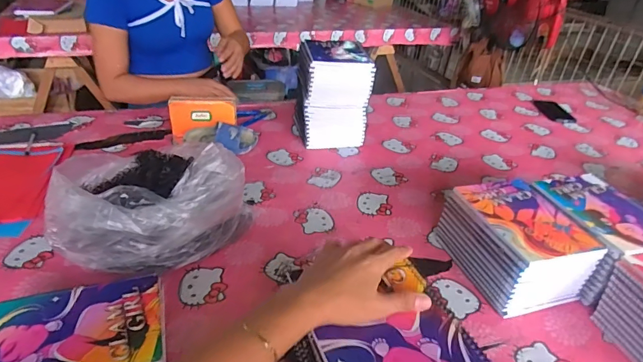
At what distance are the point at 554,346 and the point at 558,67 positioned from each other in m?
1.853

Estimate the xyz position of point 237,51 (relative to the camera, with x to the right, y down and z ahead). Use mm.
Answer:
(-233, -359, 1143)

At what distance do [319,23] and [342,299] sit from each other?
2.328 metres

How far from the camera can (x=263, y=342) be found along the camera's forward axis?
1.171 feet

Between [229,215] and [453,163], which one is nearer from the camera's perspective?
[229,215]

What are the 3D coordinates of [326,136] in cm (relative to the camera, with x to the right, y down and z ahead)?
(1.3, -11.8, 108.8)

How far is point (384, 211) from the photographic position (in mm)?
881

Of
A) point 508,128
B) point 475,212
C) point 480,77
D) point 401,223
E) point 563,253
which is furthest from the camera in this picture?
point 480,77

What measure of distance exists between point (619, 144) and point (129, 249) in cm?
136.7

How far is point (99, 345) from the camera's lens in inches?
19.76

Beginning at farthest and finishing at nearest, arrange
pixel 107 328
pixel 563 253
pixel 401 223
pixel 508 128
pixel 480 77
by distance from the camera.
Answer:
1. pixel 480 77
2. pixel 508 128
3. pixel 401 223
4. pixel 563 253
5. pixel 107 328

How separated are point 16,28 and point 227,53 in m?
1.594

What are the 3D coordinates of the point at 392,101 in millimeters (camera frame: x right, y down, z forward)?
(245, -276, 1435)

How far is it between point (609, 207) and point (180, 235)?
739 mm

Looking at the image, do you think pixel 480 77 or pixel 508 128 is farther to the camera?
pixel 480 77

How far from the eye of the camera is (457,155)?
1129mm

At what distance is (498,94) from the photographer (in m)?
1.587

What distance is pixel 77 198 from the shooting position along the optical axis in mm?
630

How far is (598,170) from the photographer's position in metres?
1.114

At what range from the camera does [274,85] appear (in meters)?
2.606

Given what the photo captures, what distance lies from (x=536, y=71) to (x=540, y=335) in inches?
74.12

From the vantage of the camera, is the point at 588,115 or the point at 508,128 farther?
the point at 588,115

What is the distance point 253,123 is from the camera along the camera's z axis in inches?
47.23
